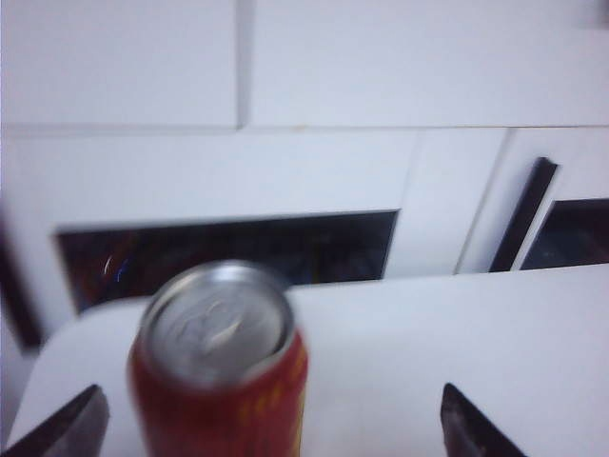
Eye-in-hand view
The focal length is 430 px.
Moving forward 0.49 in along where it's aimed, does the hand stay short of the can seen at [221, 371]? Yes or no? Answer: yes
L/R offset to the can seen at [221, 371] from the tips? Use a full sentence. Answer: With respect to the gripper tips, the lateral displacement of the can seen at [221, 371] is 0.8 in to the left.
